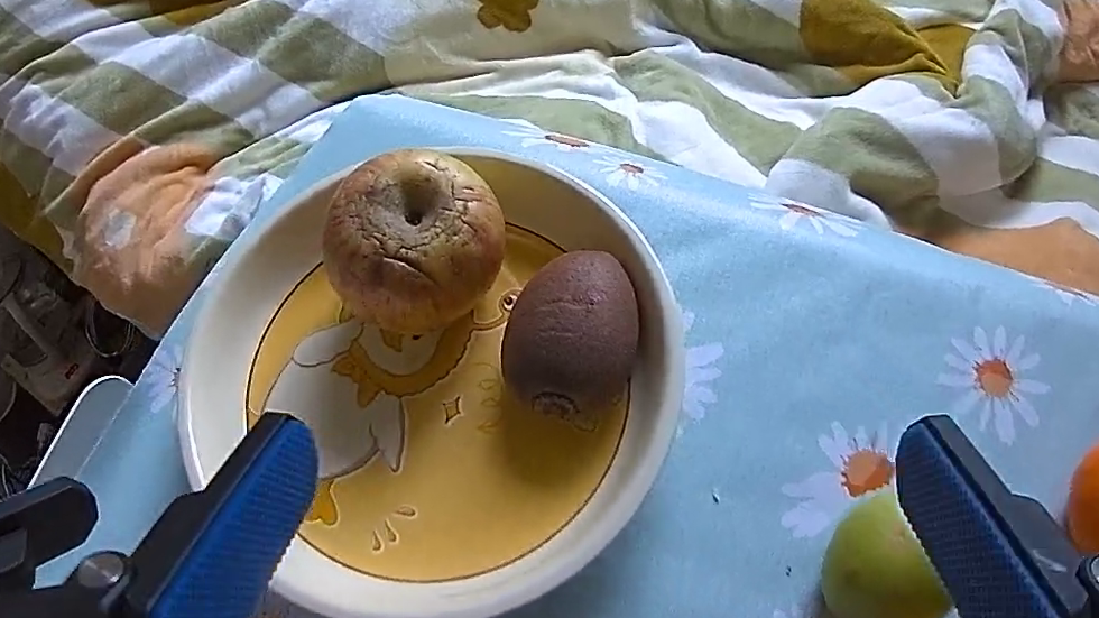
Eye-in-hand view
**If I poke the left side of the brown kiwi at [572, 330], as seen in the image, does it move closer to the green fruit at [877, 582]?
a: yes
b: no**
a

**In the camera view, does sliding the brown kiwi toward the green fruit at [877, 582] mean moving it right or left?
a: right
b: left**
a

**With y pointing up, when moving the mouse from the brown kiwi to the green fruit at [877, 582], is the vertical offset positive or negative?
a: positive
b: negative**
b

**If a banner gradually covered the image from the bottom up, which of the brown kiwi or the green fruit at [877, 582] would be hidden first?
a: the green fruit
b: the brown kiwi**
a

